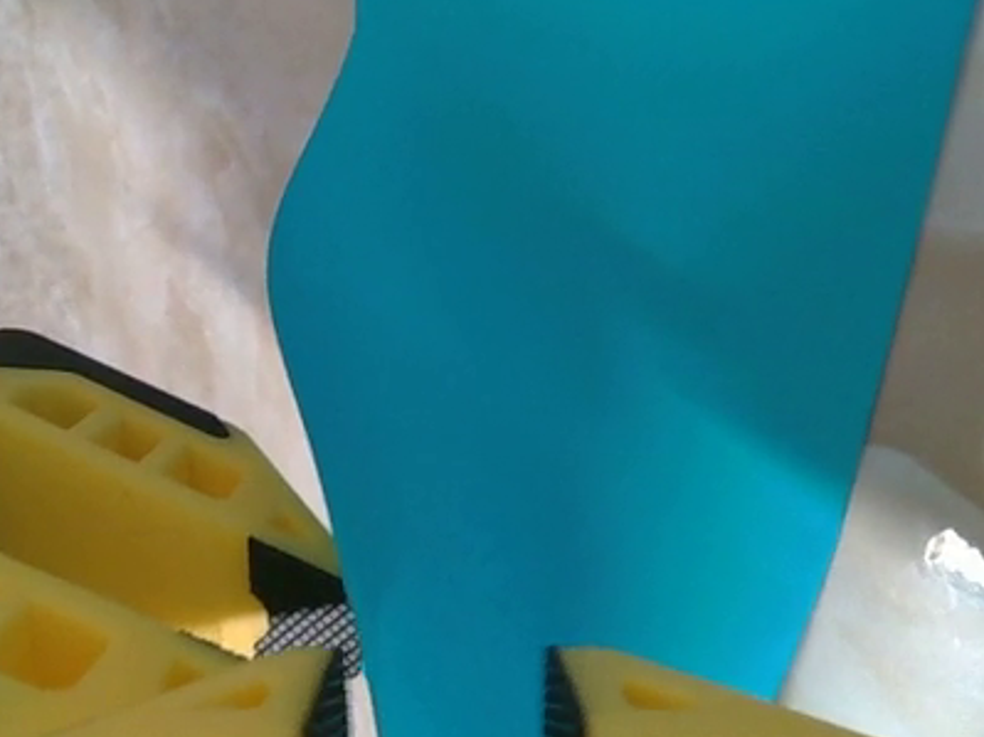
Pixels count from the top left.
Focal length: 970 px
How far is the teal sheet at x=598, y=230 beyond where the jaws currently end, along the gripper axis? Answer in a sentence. Projected onto the approach axis, the distance from the fingertips to the teal sheet at x=598, y=230 comes to 5.1 cm.
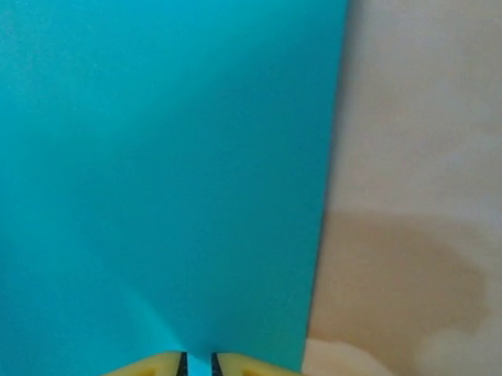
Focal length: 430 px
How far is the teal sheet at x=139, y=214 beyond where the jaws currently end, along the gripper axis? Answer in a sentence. Projected onto the approach axis, the distance from the fingertips to the teal sheet at x=139, y=214 comes to 1.3 cm.
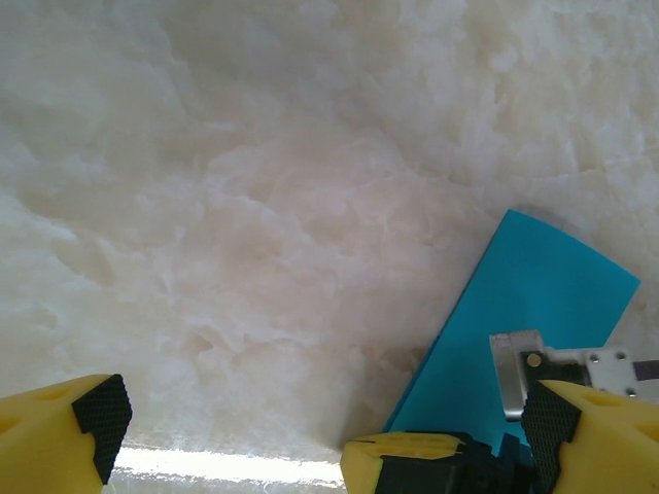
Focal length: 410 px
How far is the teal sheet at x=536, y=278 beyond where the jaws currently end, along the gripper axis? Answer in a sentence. Projected onto the approach axis, the distance from the fingertips to the teal sheet at x=536, y=278 comes to 17.8 cm.
